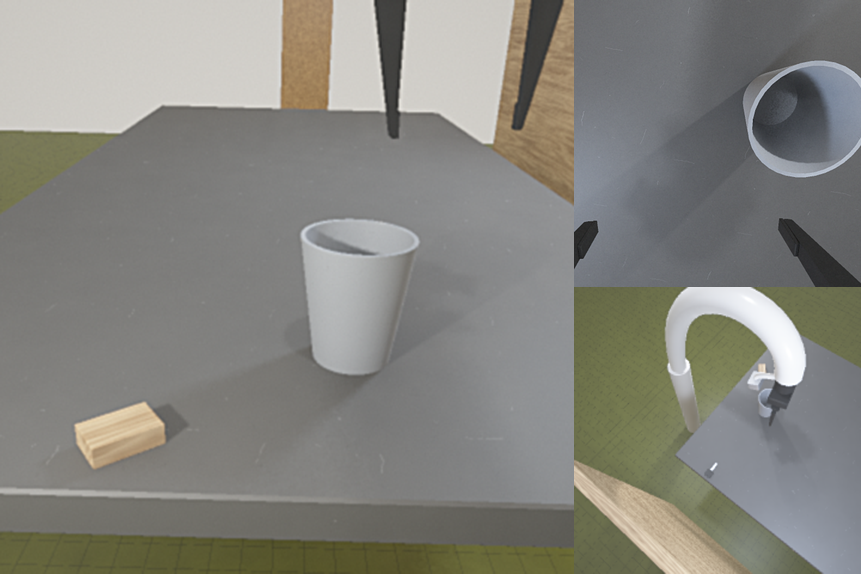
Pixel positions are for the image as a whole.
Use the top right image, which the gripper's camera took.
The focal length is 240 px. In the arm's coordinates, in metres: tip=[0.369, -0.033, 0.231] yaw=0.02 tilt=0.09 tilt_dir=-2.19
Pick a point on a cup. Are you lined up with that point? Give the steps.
Cup: pixel (807, 117)
Where the gripper would land: (694, 132)
Gap right in the picture ≈ 0.106 m
Gap up in the picture ≈ 0.024 m
Picture right, in the arm's axes = (cos(yaw), sin(yaw)) = (cos(0.02), sin(0.02)) = (1.000, 0.020)
Picture up, in the arm's axes = (-sin(yaw), cos(yaw)) = (-0.020, 1.000)
Move = gap right * picture right + gap up * picture up = 0.106 * (1.000, 0.020) + 0.024 * (-0.020, 1.000) = (0.106, 0.026) m
Goal = tip + move = (0.369, -0.033) + (0.106, 0.026) = (0.475, -0.007) m
Length of the move = sqrt(0.106^2 + 0.026^2) = 0.109 m
Lined up (within 0.02 m)? 0.109 >= 0.02, so no
